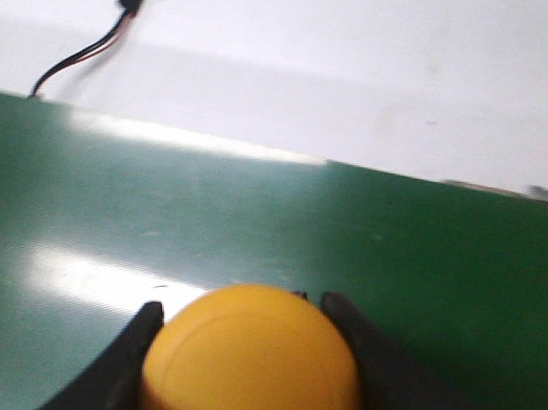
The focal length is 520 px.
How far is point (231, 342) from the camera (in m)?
0.09
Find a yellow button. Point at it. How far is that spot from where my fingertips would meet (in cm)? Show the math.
Where the fingertips would meet: pixel (252, 339), depth ≈ 11.7 cm
Yellow button: pixel (249, 380), depth ≈ 8.4 cm
Forward = object depth - fingertip depth = 8.4 - 11.7 = -3.3 cm
Right of the fingertips ≈ -0.1 cm
Down from the fingertips ≈ -0.2 cm
Distance = sqrt(forward^2 + right^2 + down^2) = sqrt((-3.3)^2 + (-0.1)^2 + (-0.2)^2) = 3.3 cm
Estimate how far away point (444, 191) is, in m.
0.21
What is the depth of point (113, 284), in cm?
21.7
